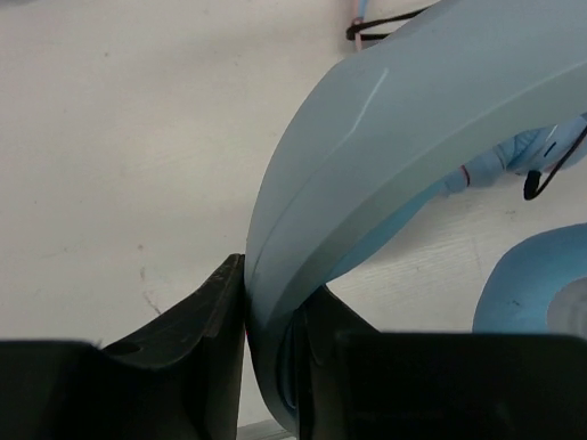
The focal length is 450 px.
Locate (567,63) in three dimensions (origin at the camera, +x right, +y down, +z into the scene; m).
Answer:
(0.043, -0.025, 0.070)

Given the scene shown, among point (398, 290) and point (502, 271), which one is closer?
point (502, 271)

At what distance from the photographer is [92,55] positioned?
341 mm

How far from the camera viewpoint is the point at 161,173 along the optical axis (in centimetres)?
35.2

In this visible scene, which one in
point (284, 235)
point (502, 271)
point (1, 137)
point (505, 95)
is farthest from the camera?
point (1, 137)

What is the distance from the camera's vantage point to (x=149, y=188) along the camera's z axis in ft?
1.157

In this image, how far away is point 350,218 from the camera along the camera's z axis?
0.273 ft

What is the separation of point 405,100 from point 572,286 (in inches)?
5.71

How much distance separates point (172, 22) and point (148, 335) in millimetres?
319

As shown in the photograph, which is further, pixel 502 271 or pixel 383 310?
pixel 383 310

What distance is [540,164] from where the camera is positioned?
0.948 ft

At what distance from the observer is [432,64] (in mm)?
83

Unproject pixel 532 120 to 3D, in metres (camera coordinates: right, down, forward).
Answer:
(0.039, -0.016, 0.072)

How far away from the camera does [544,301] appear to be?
0.183m

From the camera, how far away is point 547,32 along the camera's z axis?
74 mm

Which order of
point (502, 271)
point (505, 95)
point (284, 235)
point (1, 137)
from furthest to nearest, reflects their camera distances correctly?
point (1, 137) → point (502, 271) → point (284, 235) → point (505, 95)

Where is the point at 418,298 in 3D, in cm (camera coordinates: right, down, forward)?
(10.2, 6.4, 36.5)

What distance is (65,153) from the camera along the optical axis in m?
0.349

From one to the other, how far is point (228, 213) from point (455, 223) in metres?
0.182

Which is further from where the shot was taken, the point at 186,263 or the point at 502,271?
the point at 186,263

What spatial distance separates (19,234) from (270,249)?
33.5 centimetres

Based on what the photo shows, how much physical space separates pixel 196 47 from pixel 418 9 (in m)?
0.174
